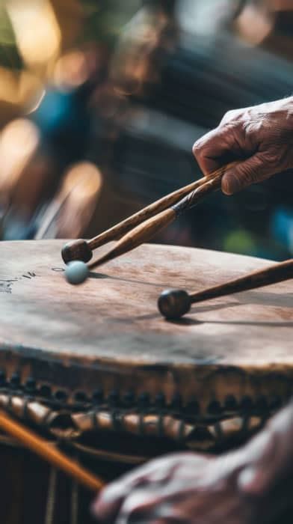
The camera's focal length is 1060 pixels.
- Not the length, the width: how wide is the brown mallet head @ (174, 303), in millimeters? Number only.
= 37
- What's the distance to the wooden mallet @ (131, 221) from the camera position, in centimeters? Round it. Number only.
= 145
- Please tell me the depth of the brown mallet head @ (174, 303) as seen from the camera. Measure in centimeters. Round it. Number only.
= 119
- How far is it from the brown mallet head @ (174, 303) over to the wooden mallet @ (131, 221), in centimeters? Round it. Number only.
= 29
